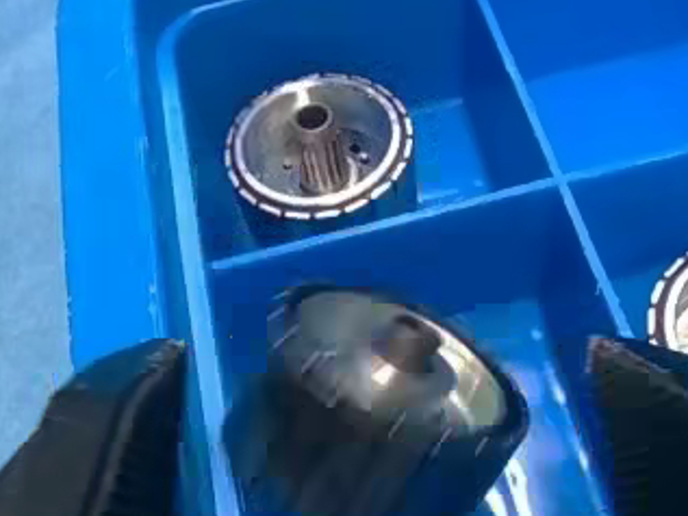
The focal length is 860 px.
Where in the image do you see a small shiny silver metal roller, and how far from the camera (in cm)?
(372, 393), 9.0 cm

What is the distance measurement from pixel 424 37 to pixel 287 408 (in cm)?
9.3

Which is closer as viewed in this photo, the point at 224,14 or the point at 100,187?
the point at 100,187

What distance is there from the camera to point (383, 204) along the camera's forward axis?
14.4cm

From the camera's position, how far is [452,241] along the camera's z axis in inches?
5.36

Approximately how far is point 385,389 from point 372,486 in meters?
0.01

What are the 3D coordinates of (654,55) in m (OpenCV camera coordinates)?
(0.063, -0.041, 0.179)

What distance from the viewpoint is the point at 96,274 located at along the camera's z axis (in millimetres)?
114

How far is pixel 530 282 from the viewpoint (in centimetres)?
15.1

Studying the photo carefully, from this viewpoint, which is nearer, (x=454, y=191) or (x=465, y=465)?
(x=465, y=465)

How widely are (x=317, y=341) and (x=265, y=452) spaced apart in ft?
0.05

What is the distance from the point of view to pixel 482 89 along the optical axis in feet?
0.53

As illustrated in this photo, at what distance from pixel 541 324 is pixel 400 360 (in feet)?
0.22

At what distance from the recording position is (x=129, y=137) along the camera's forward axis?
0.408 ft

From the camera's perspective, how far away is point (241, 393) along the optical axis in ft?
0.33

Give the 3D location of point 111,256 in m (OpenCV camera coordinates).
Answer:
(-0.032, 0.000, 0.115)

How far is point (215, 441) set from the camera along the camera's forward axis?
4.07 inches

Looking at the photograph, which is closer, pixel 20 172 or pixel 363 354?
pixel 363 354
